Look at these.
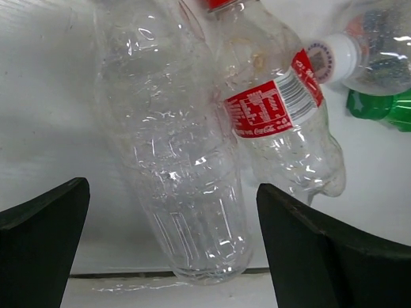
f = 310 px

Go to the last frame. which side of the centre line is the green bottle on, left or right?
Right
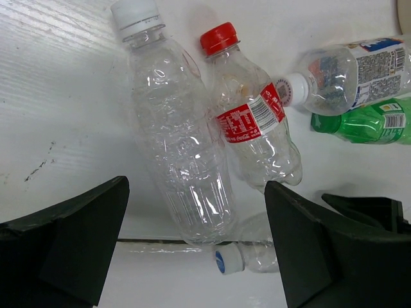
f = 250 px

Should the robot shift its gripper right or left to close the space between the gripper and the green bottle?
Right
